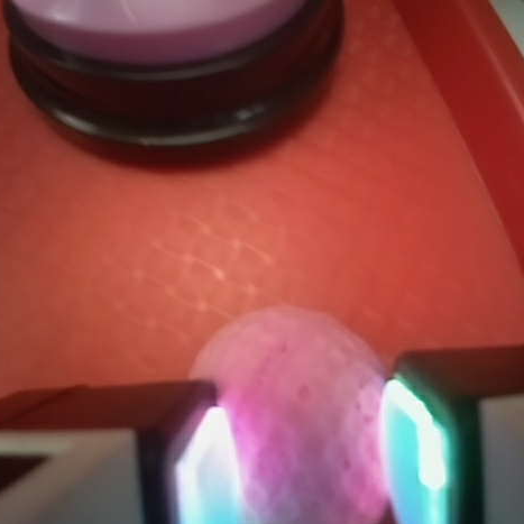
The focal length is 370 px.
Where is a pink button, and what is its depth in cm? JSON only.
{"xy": [148, 33], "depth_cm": 6.8}
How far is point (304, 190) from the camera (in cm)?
9.9
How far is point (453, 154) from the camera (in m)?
0.109
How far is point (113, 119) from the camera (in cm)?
8.5
